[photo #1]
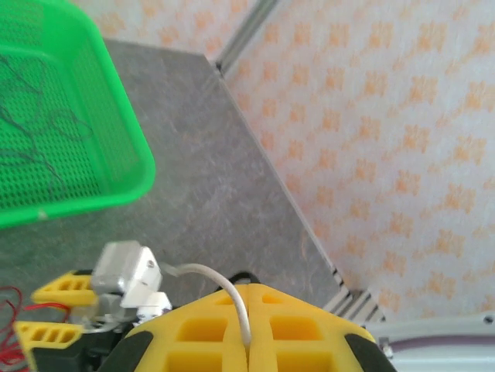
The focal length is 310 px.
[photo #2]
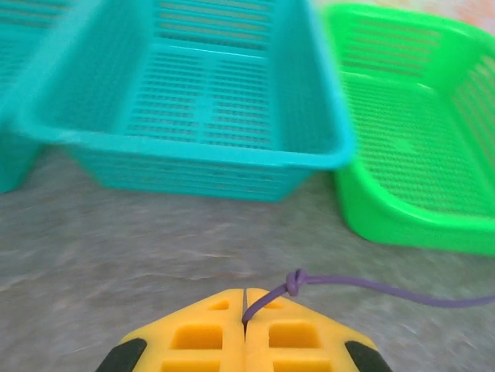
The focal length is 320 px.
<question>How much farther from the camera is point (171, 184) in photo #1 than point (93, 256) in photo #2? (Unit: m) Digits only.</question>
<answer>0.277</answer>
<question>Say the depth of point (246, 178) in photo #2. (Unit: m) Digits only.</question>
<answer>0.277</answer>
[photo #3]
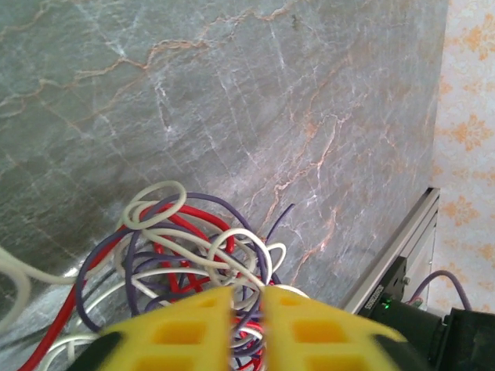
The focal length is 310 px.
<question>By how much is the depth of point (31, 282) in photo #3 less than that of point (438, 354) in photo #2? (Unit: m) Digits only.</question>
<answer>0.176</answer>
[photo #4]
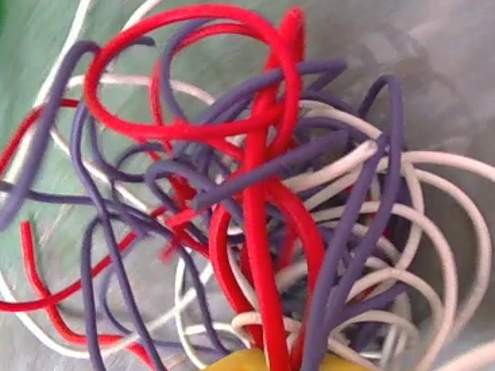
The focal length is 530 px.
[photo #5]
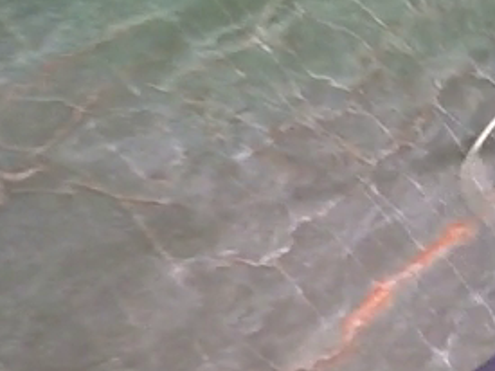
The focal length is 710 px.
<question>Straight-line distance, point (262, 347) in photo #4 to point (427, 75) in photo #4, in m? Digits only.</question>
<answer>0.057</answer>
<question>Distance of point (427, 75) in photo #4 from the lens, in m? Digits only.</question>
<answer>0.093</answer>
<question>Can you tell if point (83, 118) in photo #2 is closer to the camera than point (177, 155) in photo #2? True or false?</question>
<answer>False</answer>
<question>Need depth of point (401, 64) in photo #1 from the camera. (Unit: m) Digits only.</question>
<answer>0.603</answer>
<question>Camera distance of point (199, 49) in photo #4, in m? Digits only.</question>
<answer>0.120</answer>
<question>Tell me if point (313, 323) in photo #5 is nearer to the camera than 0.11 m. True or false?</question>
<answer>False</answer>
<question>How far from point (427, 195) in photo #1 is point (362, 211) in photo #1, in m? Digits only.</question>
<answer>0.142</answer>
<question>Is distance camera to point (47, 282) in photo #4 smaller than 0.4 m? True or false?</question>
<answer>True</answer>
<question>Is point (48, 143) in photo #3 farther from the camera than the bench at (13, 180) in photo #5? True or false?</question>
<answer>False</answer>
